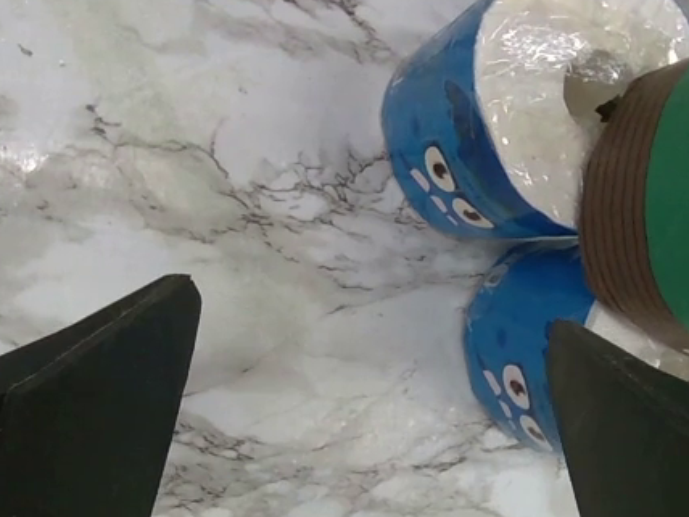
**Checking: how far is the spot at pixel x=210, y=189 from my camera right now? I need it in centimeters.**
29.4cm.

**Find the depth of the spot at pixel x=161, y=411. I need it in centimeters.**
13.6cm.

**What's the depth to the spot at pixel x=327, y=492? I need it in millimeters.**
312mm.

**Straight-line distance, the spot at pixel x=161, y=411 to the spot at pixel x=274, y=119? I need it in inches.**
7.6in.

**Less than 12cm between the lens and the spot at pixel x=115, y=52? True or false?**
False.

